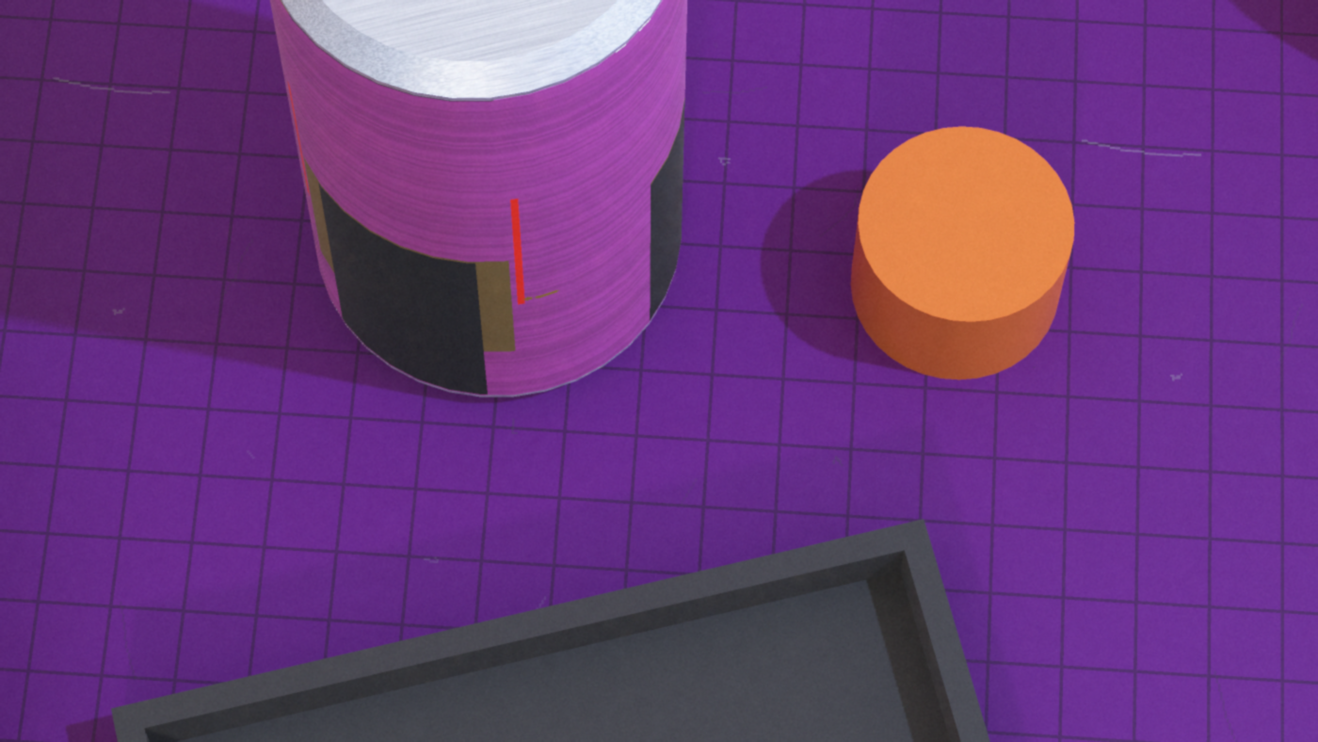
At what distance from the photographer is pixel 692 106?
690 mm

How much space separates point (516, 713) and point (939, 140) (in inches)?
4.93

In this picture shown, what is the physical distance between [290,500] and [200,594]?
2.3 centimetres

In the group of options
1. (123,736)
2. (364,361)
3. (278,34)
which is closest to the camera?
(278,34)

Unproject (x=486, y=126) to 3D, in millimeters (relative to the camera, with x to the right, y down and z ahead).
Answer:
(-26, -37, 566)

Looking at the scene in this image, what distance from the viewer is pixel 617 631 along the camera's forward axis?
64.2 centimetres

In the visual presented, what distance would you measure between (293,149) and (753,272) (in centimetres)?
8.8

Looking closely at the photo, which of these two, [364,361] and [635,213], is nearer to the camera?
[635,213]

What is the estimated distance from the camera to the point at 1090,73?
27.28 inches

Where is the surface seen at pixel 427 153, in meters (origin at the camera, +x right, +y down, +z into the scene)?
(-0.036, -0.033, 0.576)

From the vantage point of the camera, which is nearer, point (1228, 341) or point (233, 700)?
point (233, 700)

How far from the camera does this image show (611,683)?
64.2 cm

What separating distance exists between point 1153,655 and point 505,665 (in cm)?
11.2

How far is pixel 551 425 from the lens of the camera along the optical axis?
664mm

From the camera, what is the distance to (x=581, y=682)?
0.64m

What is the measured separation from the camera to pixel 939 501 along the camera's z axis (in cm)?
65.9

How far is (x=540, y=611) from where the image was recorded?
0.64 m
